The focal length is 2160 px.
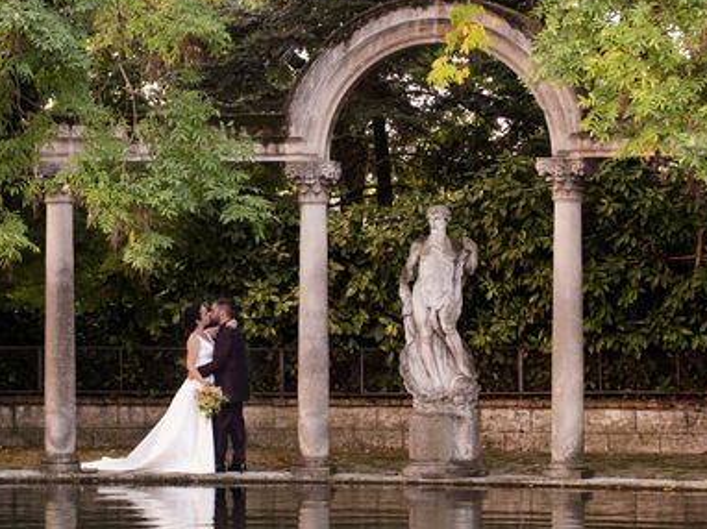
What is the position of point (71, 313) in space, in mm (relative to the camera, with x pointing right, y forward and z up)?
(-3094, 23574, -537)

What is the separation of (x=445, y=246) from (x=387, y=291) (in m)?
3.96

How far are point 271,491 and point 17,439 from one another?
6.39m

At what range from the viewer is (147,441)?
24178mm

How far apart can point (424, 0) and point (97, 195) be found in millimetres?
4209

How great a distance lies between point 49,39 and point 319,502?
5253mm

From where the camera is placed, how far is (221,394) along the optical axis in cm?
2386

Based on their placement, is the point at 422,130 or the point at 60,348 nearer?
the point at 60,348

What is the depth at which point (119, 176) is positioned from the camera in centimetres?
2267

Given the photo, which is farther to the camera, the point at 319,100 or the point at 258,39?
the point at 258,39

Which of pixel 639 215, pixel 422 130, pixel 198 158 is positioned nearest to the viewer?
pixel 198 158

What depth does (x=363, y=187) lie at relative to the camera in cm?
3278

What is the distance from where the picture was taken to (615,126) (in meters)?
21.7

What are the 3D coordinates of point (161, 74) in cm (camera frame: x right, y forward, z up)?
(-203, 2287, 201)

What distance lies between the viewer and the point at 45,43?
833 inches

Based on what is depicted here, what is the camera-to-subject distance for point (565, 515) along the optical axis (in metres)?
19.5

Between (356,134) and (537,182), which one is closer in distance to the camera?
(537,182)

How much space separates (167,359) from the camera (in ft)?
91.3

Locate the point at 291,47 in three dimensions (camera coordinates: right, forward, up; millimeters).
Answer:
(-865, 30101, 3031)

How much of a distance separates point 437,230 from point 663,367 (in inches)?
181

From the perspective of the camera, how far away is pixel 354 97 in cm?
3030

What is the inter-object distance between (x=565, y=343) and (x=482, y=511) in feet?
12.0

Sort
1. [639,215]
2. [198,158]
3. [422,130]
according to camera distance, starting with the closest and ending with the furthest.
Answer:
[198,158]
[639,215]
[422,130]
